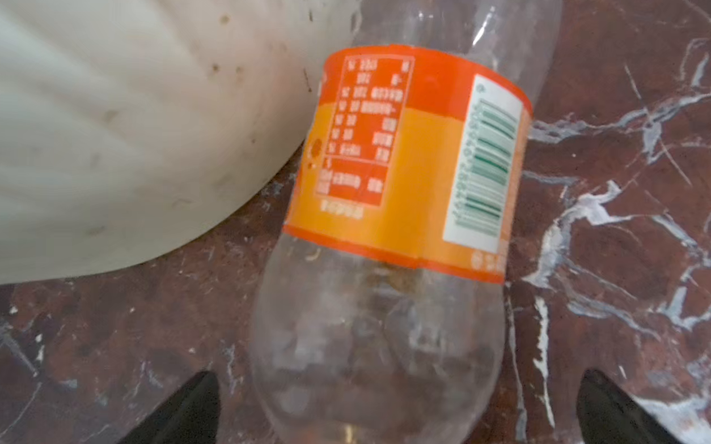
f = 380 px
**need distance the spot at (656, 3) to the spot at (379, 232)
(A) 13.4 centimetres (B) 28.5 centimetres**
(A)

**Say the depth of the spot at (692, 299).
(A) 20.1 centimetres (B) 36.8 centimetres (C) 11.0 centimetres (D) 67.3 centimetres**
(C)

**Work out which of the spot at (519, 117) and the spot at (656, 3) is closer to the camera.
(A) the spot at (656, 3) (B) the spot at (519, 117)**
(B)

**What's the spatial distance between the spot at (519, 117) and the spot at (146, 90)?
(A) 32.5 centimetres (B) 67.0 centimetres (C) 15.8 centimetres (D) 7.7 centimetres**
(D)

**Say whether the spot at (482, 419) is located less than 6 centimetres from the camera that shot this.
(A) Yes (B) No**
(B)

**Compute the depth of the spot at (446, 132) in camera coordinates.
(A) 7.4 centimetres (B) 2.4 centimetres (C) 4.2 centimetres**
(A)

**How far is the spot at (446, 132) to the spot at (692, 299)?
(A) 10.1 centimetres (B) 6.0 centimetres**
(A)

